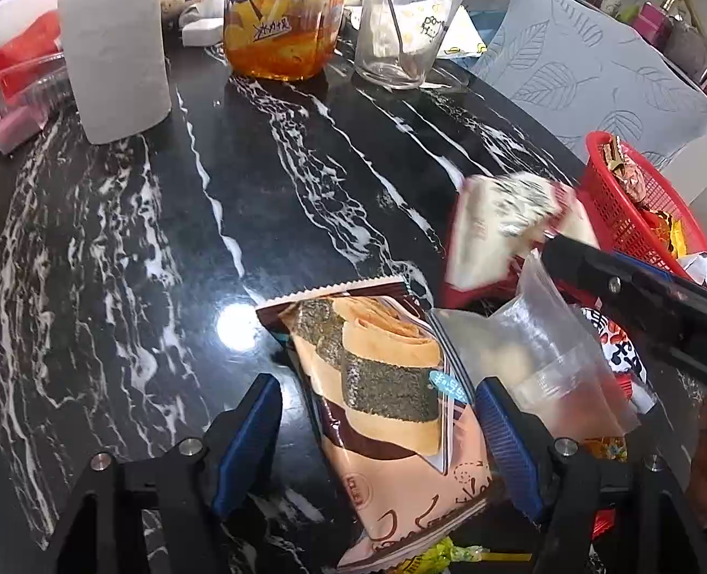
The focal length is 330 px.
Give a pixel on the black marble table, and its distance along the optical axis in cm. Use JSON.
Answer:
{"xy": [122, 262], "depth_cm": 14.0}

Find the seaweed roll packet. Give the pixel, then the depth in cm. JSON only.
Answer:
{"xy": [393, 414], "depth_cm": 9.9}

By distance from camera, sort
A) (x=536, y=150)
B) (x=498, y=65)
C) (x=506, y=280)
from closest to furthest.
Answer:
1. (x=506, y=280)
2. (x=536, y=150)
3. (x=498, y=65)

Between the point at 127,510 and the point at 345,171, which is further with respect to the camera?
the point at 345,171

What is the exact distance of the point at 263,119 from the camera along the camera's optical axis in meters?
0.21

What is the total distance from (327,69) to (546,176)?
22.8 cm

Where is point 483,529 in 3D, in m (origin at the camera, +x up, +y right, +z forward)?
(-0.102, 0.053, 0.105)

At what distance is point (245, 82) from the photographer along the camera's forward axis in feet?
0.80

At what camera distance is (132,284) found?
5.35 inches

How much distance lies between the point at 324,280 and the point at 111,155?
0.605 feet

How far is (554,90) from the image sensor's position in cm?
43.8

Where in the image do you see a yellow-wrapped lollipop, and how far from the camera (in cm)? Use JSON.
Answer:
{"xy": [431, 563], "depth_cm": 8.0}

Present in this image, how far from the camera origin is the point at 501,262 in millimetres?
147

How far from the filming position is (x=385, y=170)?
0.20m

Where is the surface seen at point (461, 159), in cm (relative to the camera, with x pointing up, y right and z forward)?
(9.6, 8.0, 22.8)

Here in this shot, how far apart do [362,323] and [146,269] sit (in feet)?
0.36

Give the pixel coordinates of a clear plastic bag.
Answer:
(551,355)

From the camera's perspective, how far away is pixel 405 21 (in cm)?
21.2

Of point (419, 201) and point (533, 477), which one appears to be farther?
point (419, 201)

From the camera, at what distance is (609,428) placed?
0.298 ft
